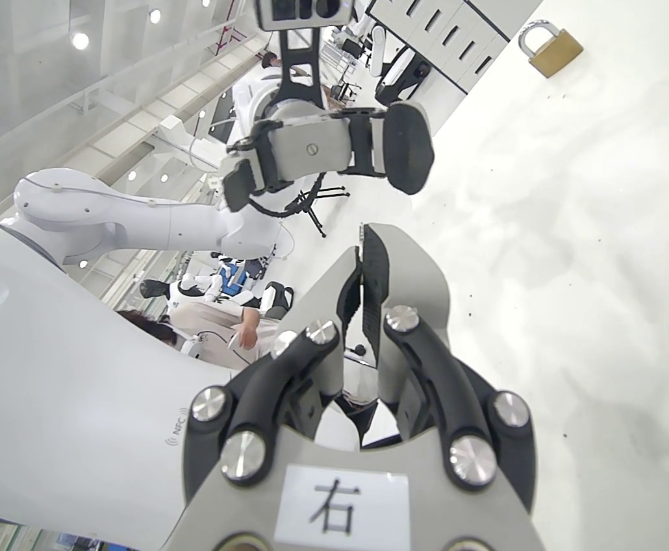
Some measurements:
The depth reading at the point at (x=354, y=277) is 4.5 inches.
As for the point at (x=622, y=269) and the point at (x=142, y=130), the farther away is the point at (x=142, y=130).
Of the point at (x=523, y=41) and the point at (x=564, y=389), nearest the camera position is the point at (x=564, y=389).
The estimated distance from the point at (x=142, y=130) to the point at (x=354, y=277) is 212.7 inches.
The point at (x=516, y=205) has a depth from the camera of 11.2 inches.
